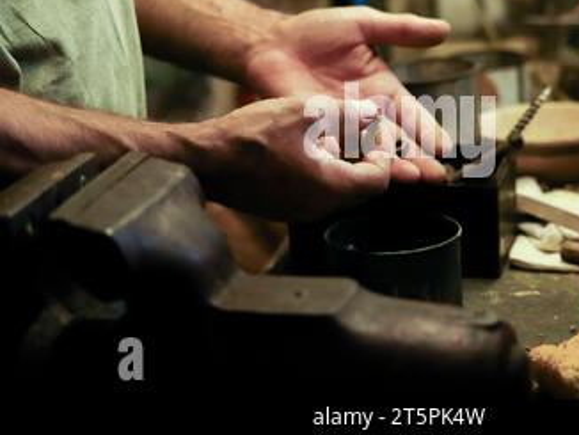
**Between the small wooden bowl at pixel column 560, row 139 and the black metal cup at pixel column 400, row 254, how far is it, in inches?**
about 15.0 in

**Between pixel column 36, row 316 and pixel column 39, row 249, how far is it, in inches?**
about 1.6 in

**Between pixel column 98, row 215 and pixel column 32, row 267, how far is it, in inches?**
about 2.4 in

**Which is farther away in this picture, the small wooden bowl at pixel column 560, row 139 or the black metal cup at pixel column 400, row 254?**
the small wooden bowl

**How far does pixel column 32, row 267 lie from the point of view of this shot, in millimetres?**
about 906 mm

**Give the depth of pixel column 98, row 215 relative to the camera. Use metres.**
about 0.878 m

